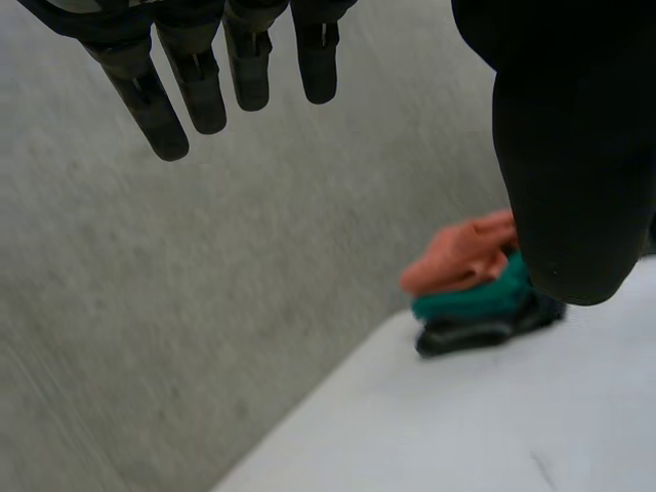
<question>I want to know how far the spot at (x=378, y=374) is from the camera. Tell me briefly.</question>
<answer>Estimated at 72.5 cm.</answer>
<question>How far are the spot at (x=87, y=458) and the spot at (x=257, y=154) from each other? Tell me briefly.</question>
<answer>The distance is about 63.4 cm.</answer>
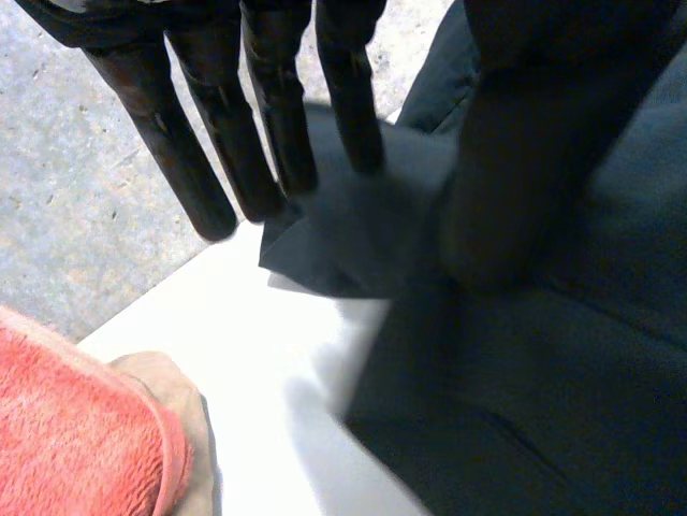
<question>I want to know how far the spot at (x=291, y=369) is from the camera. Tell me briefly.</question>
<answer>Estimated at 22.7 cm.</answer>
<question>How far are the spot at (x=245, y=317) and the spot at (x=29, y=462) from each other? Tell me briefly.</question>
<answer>The distance is about 16.1 cm.</answer>
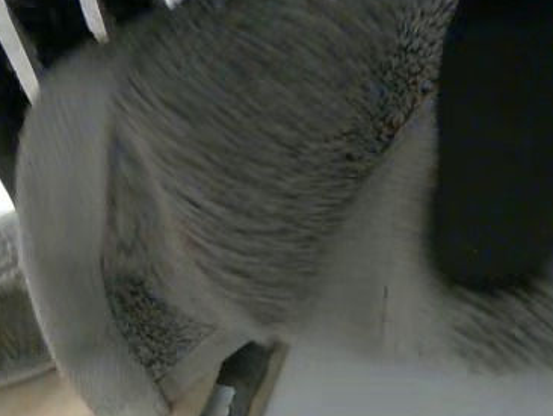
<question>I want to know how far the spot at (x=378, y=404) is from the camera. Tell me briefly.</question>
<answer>Estimated at 13.6 cm.</answer>
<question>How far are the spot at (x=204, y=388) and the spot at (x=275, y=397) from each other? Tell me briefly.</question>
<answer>The distance is about 2.1 cm.</answer>
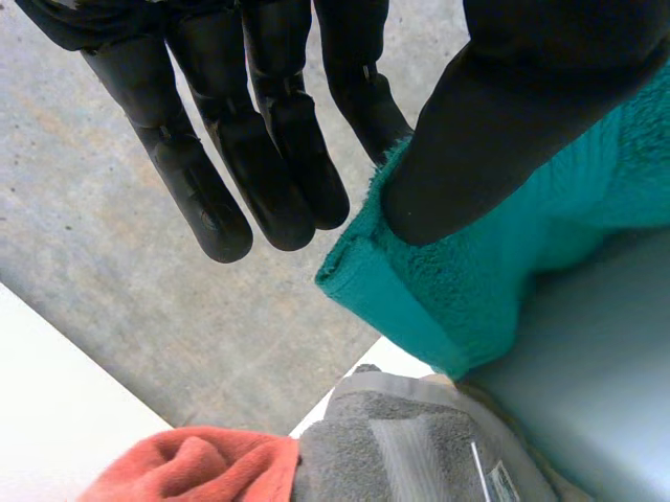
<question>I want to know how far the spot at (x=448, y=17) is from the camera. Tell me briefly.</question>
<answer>Estimated at 65.5 cm.</answer>
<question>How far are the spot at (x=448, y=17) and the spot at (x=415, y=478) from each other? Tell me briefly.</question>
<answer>The distance is about 66.8 cm.</answer>
